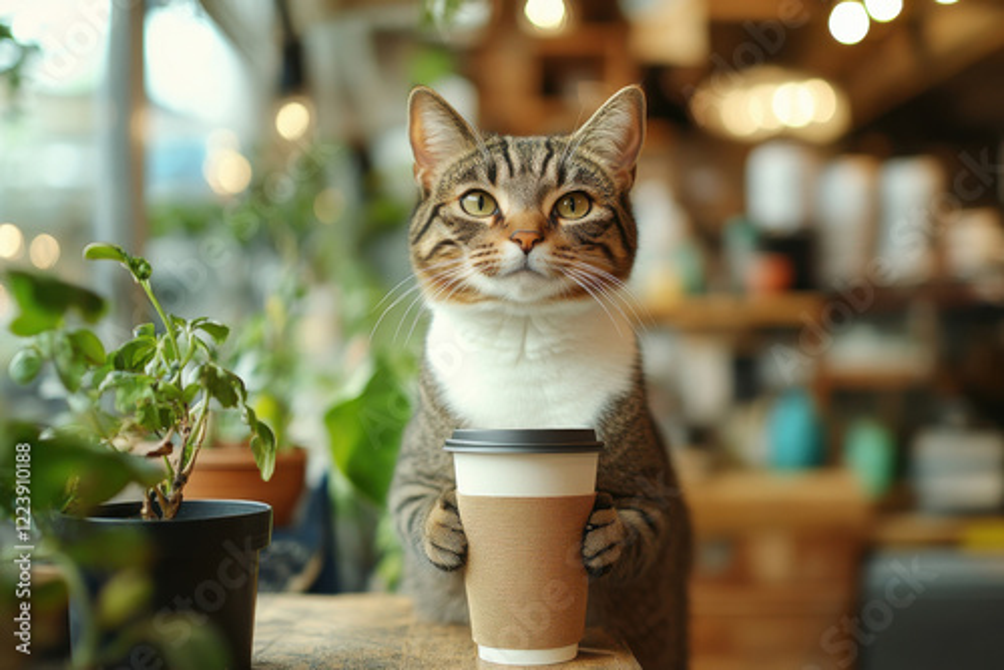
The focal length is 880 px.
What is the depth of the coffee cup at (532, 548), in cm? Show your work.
Edges: (523, 429), (523, 667)
Real size ≈ 22.0 cm
Size in pixels = 667 − 429 = 238 px
Distance from the camera = focal length × real size ÷ size in pixels = 880 × 22.0 ÷ 238 = 81.3 cm
